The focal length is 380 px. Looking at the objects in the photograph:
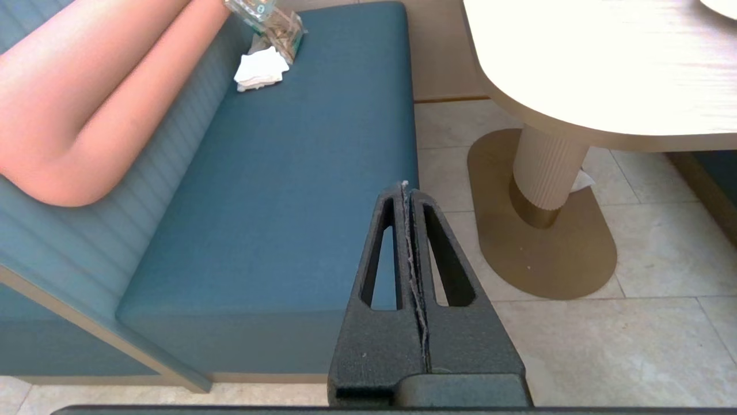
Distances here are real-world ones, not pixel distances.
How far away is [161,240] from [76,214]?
0.503 feet

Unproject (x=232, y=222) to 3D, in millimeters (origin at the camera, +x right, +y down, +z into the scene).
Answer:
(-258, 22, 716)

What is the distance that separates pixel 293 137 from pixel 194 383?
24.25 inches

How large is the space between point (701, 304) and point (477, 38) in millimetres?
971

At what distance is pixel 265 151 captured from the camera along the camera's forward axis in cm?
84.3

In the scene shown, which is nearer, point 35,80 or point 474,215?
point 35,80

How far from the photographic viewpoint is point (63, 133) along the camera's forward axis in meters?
0.53

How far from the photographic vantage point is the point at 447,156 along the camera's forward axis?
1372 millimetres

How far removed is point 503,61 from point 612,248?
0.87m

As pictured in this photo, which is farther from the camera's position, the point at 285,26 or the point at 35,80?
the point at 285,26

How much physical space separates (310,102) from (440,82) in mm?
816

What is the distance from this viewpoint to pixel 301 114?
91.8 cm

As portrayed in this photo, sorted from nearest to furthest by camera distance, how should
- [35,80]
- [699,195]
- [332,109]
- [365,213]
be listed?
[35,80]
[365,213]
[332,109]
[699,195]

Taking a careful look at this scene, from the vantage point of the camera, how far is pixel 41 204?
1.737 feet

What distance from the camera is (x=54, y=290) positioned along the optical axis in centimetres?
55.0

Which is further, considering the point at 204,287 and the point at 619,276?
the point at 619,276

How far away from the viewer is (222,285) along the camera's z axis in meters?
0.63

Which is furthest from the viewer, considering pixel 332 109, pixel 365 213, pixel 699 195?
pixel 699 195

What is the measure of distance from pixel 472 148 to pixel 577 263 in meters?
0.54

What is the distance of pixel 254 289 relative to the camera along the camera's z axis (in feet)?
2.02

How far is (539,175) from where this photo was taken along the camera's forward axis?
1032 millimetres

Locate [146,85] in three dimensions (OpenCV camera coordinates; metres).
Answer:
(-0.405, -0.231, 0.682)

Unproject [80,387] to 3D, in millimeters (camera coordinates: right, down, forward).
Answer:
(-761, 467, 985)
